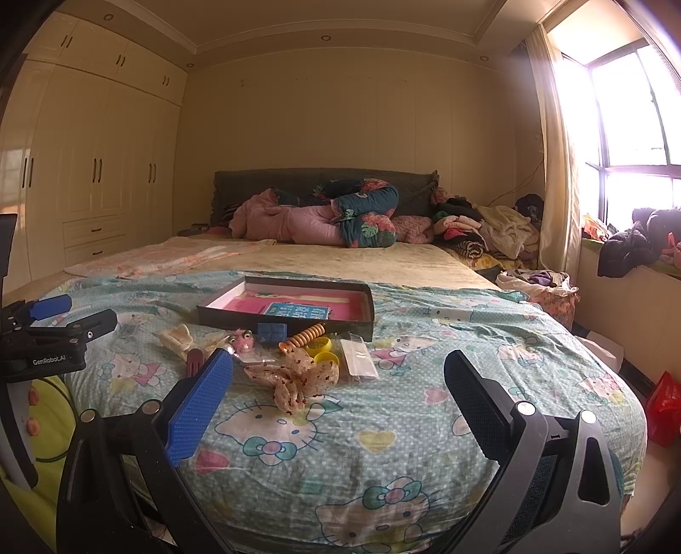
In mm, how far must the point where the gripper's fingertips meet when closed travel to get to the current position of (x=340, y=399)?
178

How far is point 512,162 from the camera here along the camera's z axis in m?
2.154

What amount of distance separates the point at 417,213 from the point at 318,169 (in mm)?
1000

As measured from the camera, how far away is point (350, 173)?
2292mm

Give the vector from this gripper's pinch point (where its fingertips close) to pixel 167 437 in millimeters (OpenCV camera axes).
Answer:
(-52, 11, -75)

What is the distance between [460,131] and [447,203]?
103.4cm

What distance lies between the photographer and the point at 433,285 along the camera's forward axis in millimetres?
780

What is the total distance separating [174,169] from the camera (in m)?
2.525

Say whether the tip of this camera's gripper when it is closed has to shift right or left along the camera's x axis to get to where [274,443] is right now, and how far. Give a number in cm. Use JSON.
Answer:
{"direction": "left", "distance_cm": 6.2}

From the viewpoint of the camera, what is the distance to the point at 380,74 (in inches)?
83.33

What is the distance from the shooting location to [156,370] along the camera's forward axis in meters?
0.277

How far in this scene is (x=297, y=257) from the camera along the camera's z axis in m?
1.086

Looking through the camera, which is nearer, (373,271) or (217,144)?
(373,271)

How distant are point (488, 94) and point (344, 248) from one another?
2564 mm

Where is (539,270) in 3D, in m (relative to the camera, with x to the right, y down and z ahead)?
(1.418, -0.064, 1.446)

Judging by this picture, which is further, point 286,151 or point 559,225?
point 286,151

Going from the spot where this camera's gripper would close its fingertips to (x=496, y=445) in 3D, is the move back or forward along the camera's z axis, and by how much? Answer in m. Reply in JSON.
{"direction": "back", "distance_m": 0.070}

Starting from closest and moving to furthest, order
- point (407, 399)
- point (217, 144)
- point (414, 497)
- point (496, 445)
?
point (496, 445) < point (414, 497) < point (407, 399) < point (217, 144)

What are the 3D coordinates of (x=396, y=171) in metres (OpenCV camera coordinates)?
(0.565, -1.035, 2.321)

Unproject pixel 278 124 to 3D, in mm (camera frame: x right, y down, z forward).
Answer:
(-620, -1612, 2336)

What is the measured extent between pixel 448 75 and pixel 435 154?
105.9 centimetres

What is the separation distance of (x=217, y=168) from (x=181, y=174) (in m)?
0.550

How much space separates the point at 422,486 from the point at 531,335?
38.4cm

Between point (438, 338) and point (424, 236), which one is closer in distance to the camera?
point (438, 338)

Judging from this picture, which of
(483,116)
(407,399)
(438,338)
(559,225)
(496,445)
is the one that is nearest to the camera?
(496,445)

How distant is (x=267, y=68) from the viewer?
7.123 ft

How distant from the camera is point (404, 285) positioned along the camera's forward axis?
735 millimetres
